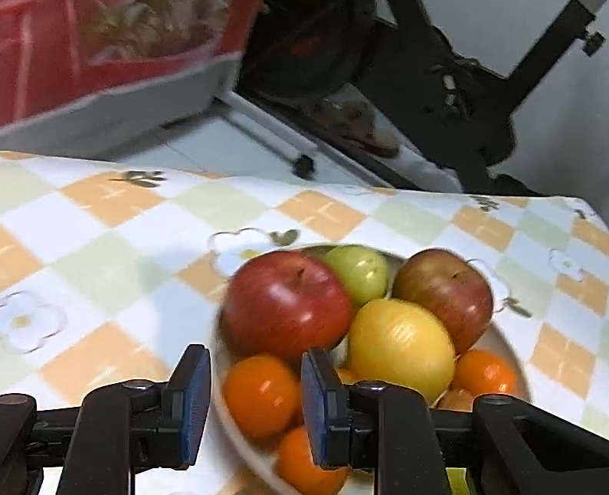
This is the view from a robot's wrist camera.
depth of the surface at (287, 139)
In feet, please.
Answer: Approx. 4.5 feet
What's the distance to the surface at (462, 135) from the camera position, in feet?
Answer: Approx. 4.0 feet
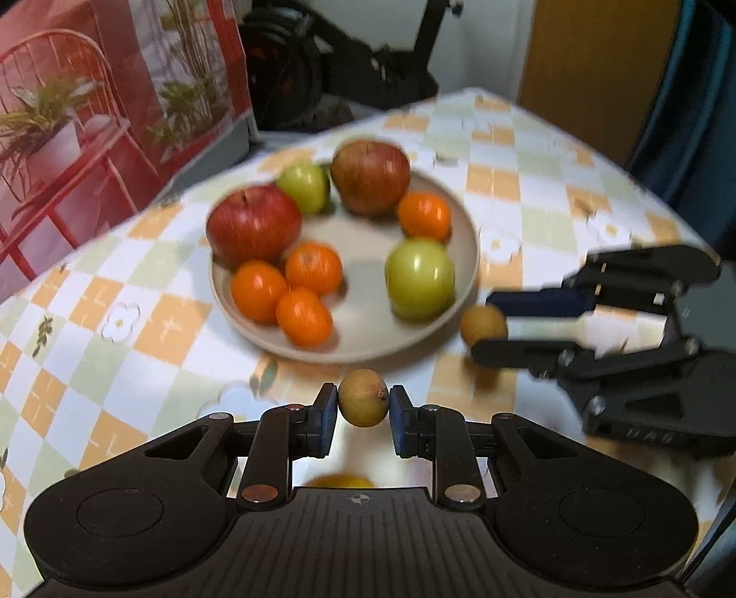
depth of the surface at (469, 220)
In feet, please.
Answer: Approx. 0.8 feet
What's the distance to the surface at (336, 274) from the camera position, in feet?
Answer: Approx. 0.7 feet
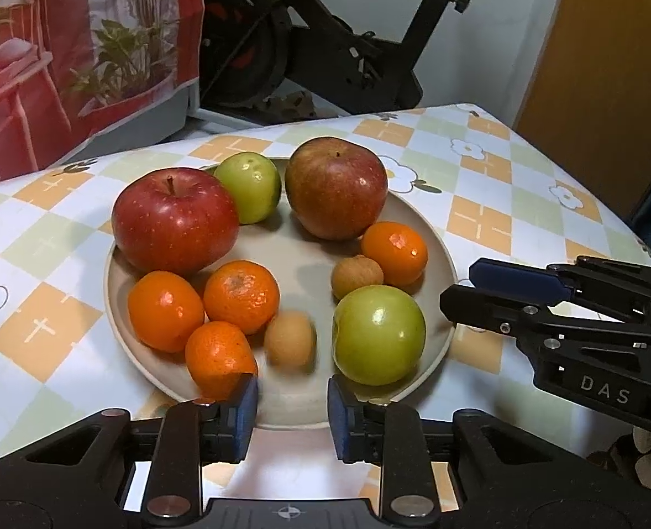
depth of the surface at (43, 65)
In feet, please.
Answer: Approx. 2.0 feet
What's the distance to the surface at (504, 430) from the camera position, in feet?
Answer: Approx. 0.3 feet
